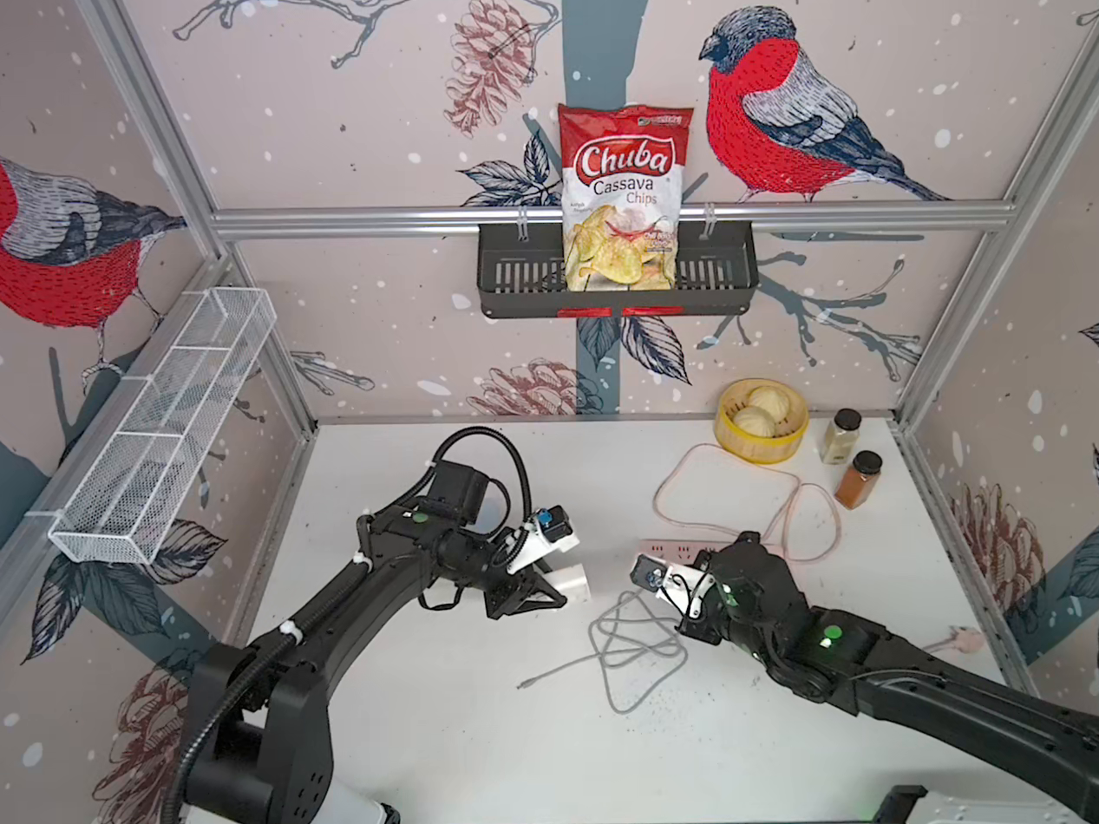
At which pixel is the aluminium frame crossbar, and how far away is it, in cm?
(828, 219), 96.0 cm
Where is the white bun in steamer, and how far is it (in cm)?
(766, 407), 117.3 cm
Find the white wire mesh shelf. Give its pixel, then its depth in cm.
(125, 496), 72.1 cm
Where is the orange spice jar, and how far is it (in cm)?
(857, 484), 104.2 cm
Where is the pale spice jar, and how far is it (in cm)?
(837, 446), 111.8 cm
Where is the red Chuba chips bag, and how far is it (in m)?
(622, 166), 0.862 m
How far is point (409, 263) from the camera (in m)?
1.05
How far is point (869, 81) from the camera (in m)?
0.84
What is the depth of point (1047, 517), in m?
0.96
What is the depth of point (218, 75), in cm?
81.4
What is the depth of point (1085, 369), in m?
0.81
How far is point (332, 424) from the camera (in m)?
1.26
